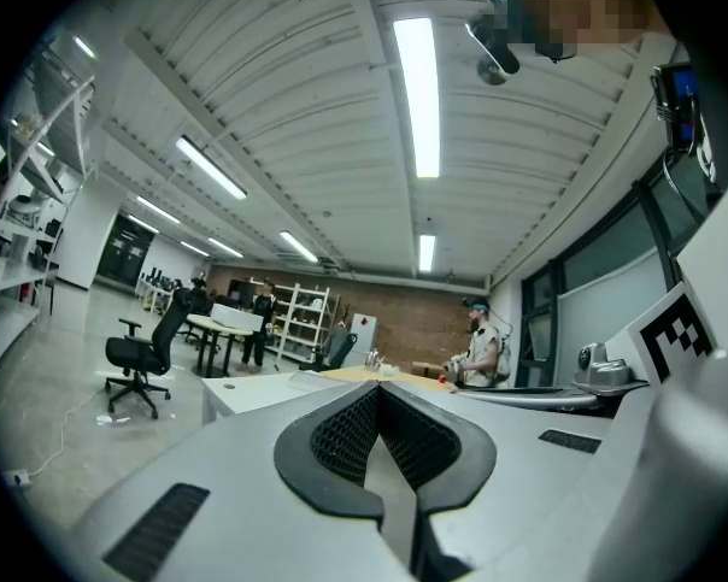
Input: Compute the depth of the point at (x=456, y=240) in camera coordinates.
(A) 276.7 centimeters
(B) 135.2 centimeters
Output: A
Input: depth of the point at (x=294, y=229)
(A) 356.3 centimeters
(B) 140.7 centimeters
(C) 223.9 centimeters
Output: A
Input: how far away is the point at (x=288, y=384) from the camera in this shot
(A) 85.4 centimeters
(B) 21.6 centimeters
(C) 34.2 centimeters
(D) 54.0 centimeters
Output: A
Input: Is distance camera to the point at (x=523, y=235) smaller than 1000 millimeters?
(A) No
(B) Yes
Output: A
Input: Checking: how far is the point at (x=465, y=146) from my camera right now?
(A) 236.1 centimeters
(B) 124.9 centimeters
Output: B
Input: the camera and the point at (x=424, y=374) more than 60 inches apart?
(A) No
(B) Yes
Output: B
